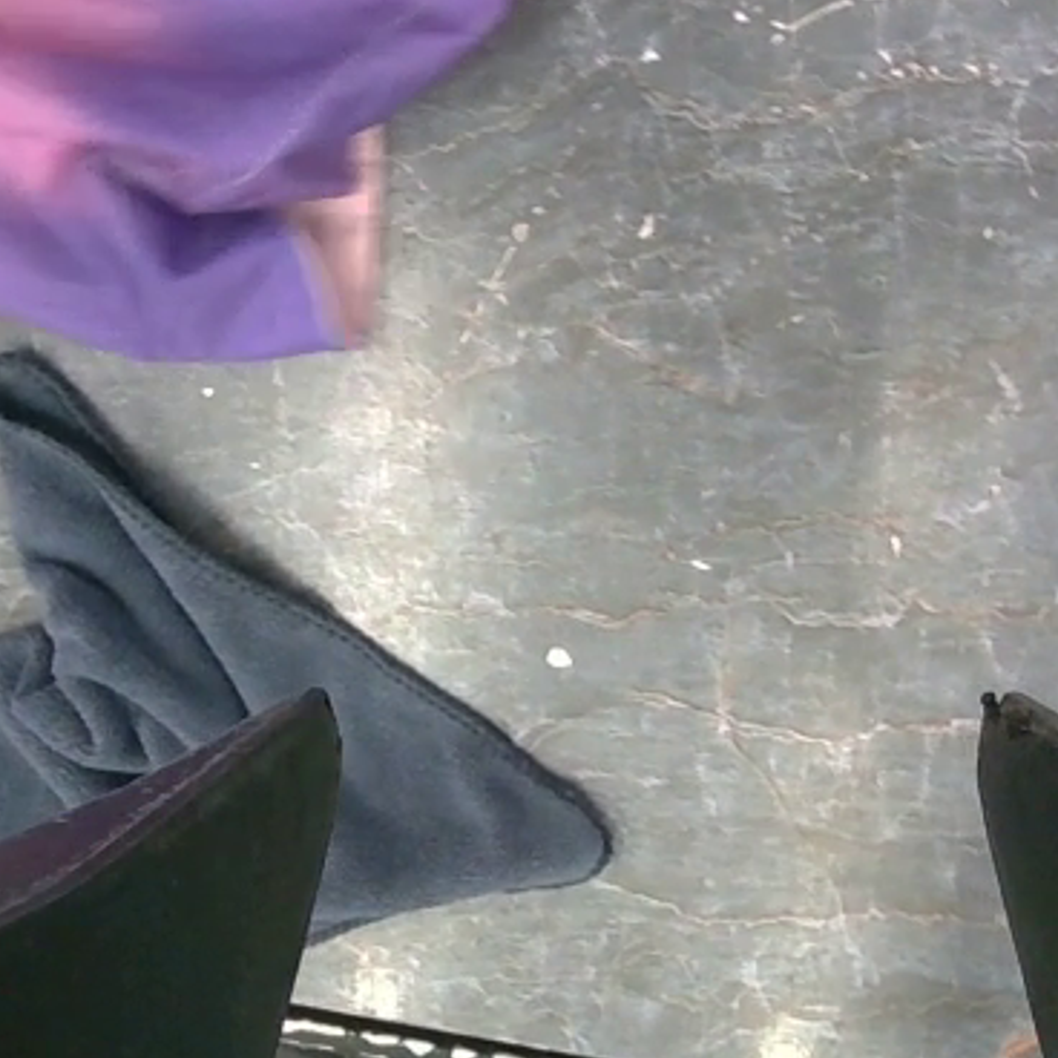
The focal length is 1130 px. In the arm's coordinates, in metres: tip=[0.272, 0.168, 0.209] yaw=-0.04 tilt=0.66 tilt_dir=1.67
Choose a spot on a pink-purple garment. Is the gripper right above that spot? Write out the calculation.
Pink-purple garment: pixel (56, 122)
Going straight down, the gripper lands at: (725, 509)
Error right in the image ~ -0.171 m
Error up in the image ~ 0.104 m
Image right, in the arm's axes = (cos(yaw), sin(yaw)) = (cos(-0.04), sin(-0.04)) = (0.999, -0.040)
Image up, in the arm's axes = (-sin(yaw), cos(yaw)) = (0.040, 0.999)
Move = error right * image right + error up * image up = -0.171 * (0.999, -0.040) + 0.104 * (0.040, 0.999) = (-0.167, 0.111) m
Target = tip + move = (0.272, 0.168) + (-0.167, 0.111) = (0.105, 0.279) m
Length of the move = sqrt((-0.167)**2 + 0.111**2) = 0.201 m
Lined up (within 0.02 m)? 0.201 >= 0.02, so no
